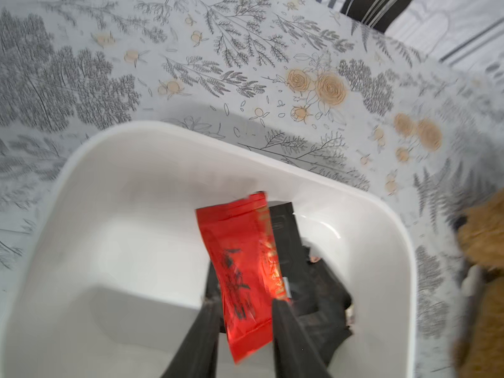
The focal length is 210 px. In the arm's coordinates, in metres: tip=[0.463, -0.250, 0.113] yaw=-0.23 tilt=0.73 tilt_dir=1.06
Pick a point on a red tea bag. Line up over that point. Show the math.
Red tea bag: pixel (240, 261)
Where the gripper would land: (221, 286)
Gap right in the picture ≈ 0.014 m
Gap up in the picture ≈ 0.015 m
Picture right, in the arm's axes = (cos(yaw), sin(yaw)) = (cos(-0.23), sin(-0.23)) = (0.974, -0.228)
Picture up, in the arm's axes = (-sin(yaw), cos(yaw)) = (0.228, 0.974)
Move = gap right × picture right + gap up × picture up = 0.014 × (0.974, -0.228) + 0.015 × (0.228, 0.974) = (0.017, 0.011) m
New position = tip + move = (0.463, -0.250) + (0.017, 0.011) = (0.480, -0.239) m
Distance to move = √(0.017² + 0.011²) = 0.02025 m
Lined up already (within 0.02 m)? 0.02025 ≥ 0.02, so no
